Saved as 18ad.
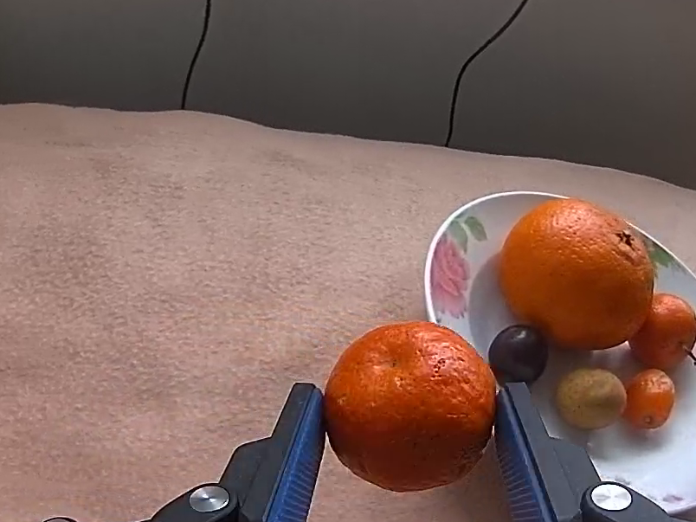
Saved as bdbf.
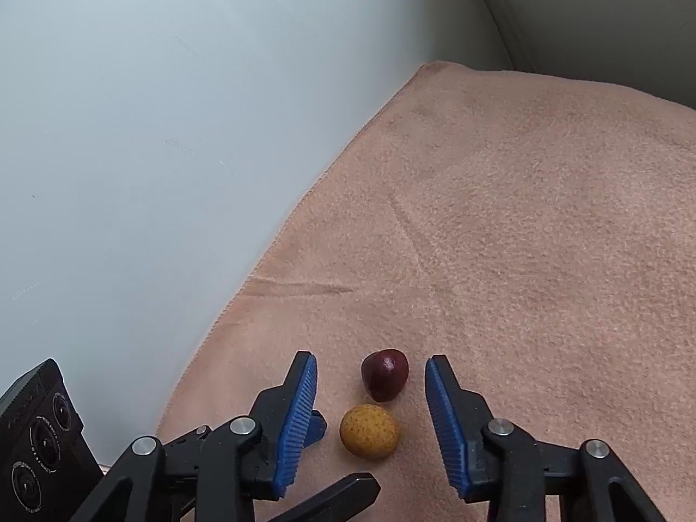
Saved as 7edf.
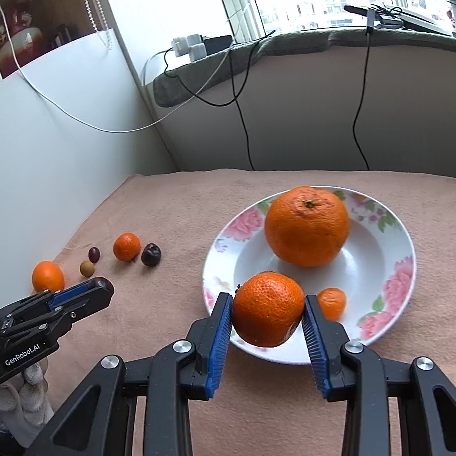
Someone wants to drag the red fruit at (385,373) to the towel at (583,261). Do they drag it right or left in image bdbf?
Right
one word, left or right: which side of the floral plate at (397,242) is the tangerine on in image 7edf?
Left
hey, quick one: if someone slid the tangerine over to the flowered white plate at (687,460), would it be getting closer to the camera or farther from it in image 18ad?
Farther
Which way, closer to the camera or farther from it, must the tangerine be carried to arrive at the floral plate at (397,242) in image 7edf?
Farther
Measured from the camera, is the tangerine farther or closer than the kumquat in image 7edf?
Closer
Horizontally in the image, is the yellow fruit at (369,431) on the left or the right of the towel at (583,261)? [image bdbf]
Left
